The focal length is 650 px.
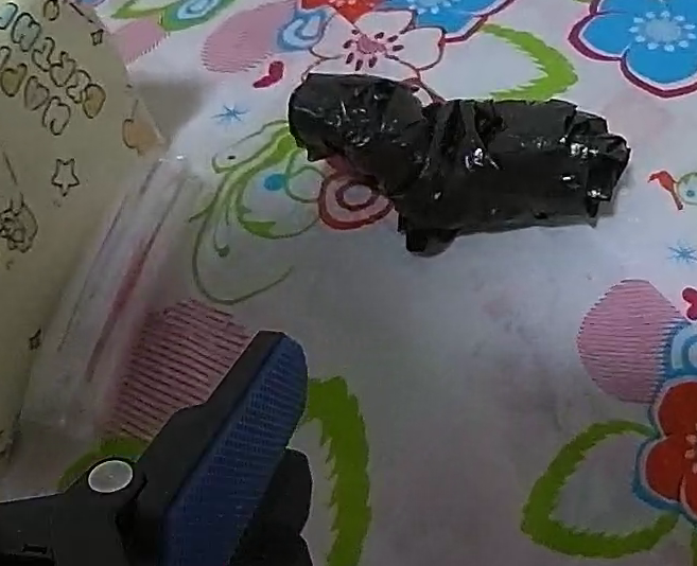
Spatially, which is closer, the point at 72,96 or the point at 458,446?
the point at 458,446

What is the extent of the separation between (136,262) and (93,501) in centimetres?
16.0

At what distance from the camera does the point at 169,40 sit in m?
0.341

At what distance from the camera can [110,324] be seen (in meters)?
0.211

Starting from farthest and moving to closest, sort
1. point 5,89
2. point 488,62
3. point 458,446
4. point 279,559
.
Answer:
point 488,62, point 5,89, point 458,446, point 279,559

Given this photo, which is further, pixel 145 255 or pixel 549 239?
pixel 145 255

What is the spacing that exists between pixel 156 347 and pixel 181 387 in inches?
0.82

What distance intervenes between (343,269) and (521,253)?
57 millimetres

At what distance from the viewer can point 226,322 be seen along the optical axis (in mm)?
212

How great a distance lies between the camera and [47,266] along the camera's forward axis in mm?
215

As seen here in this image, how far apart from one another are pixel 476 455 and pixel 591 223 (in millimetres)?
82

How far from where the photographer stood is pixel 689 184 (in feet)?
0.623

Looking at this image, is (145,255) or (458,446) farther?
(145,255)

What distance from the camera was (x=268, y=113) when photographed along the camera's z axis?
0.273m

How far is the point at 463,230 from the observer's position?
0.675ft

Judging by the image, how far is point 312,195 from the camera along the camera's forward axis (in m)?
0.235

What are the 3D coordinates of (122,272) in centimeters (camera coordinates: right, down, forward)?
(-8.2, -0.1, 22.8)

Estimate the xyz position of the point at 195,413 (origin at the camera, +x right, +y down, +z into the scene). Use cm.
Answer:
(-2.5, 2.1, 10.1)

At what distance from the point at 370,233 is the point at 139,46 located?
0.714ft

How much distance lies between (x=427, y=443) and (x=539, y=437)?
0.096ft

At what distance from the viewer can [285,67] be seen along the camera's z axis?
0.292 meters

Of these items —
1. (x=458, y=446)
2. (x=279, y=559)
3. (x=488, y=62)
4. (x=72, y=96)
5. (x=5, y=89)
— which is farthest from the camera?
(x=488, y=62)

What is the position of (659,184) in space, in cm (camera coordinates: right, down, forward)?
(10.0, -3.1, 19.4)
